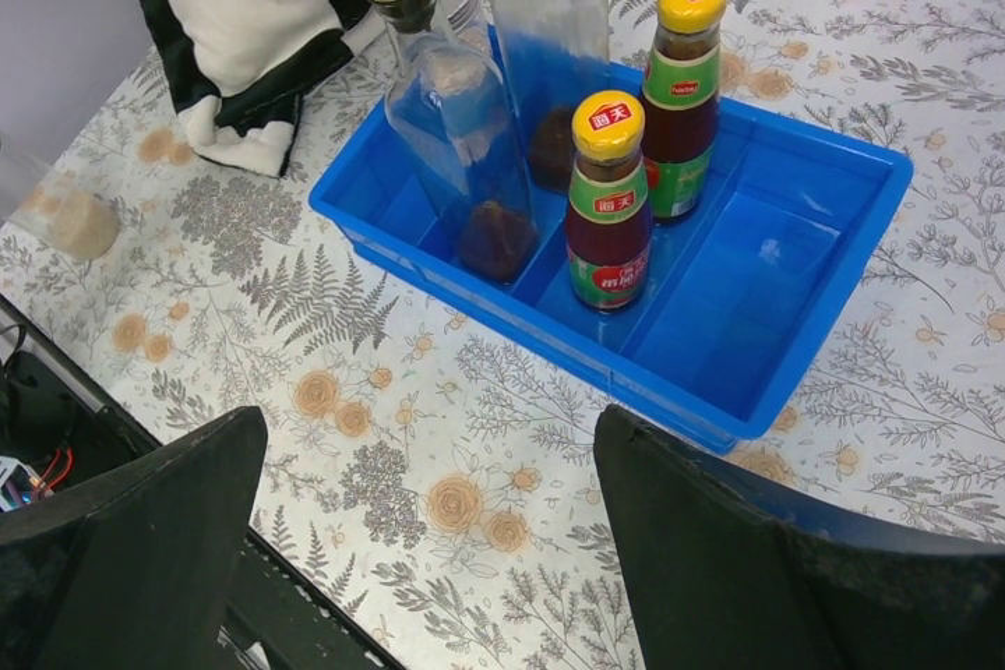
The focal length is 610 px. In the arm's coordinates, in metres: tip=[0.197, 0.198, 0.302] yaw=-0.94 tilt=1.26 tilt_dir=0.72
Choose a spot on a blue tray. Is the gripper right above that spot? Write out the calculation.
Blue tray: at (701, 356)
Going straight down, the gripper lands at: (552, 517)
Offset right in the picture: about 0.111 m
Offset up in the picture: about 0.105 m
Picture right, in the arm's axes = (cos(yaw), sin(yaw)) = (cos(-0.94), sin(-0.94)) = (0.590, -0.808)
Picture up, in the arm's axes = (-sin(yaw), cos(yaw)) = (0.808, 0.590)
Move = offset right * picture right + offset up * picture up = 0.111 * (0.590, -0.808) + 0.105 * (0.808, 0.590) = (0.150, -0.028) m
New position = tip + move = (0.197, 0.198) + (0.150, -0.028) = (0.347, 0.170) m
Distance to move = sqrt(0.150^2 + (-0.028)^2) = 0.153 m
Lined up (within 0.02 m)? 0.153 >= 0.02, so no
